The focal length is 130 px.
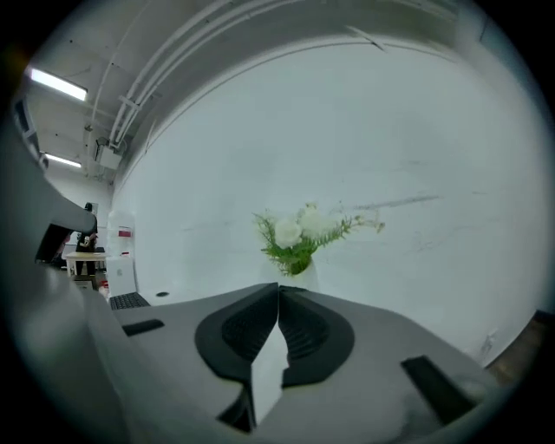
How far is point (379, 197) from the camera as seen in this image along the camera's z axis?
1.090 feet

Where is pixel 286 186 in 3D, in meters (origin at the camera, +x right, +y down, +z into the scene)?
(0.028, -0.119, 0.438)

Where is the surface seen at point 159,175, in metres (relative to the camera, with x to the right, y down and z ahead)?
(-1.025, -0.389, 0.863)

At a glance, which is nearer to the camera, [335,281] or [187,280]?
[335,281]

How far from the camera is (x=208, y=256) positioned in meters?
0.533

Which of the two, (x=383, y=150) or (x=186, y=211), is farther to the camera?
(x=186, y=211)

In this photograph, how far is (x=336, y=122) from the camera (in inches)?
15.58

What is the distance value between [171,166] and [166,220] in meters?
0.421

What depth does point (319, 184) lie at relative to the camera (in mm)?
400

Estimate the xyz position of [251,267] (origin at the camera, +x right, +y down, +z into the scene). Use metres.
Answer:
(-0.099, 0.169, 0.453)

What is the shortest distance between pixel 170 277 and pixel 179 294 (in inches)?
5.37

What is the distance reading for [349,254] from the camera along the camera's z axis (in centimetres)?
34.8

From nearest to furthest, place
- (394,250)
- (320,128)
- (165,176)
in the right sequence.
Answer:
(394,250) < (320,128) < (165,176)

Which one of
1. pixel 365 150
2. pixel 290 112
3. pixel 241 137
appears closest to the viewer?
pixel 365 150

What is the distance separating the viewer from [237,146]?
543 mm

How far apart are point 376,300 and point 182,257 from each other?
0.868 metres

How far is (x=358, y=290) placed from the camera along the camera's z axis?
1.068 ft

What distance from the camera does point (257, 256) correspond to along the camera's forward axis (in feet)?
1.469

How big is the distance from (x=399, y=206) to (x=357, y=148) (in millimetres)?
228

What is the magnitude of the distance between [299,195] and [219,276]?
1.485 feet

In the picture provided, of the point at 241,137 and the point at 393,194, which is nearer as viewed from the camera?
the point at 393,194

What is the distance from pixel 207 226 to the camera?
550 millimetres

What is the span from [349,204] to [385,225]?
0.416 feet
